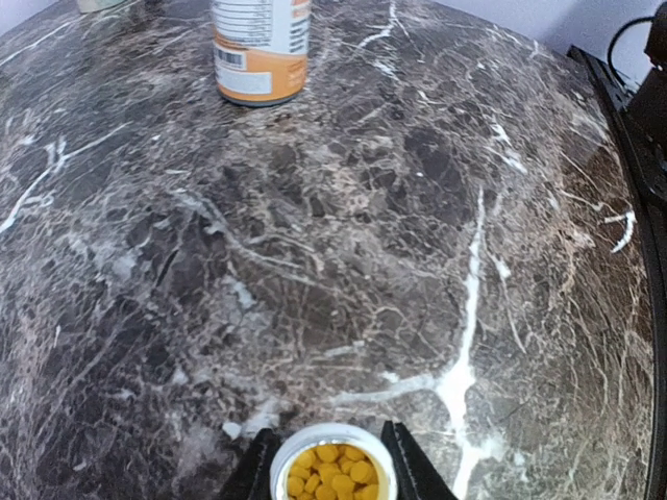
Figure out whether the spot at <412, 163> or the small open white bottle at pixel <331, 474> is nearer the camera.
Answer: small open white bottle at pixel <331, 474>
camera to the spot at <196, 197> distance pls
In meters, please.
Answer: 0.149
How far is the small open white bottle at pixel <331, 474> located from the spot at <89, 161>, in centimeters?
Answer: 18.1
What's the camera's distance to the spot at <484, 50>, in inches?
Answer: 10.7
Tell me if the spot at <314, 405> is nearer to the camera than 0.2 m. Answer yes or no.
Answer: yes
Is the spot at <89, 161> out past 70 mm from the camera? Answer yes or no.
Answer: yes
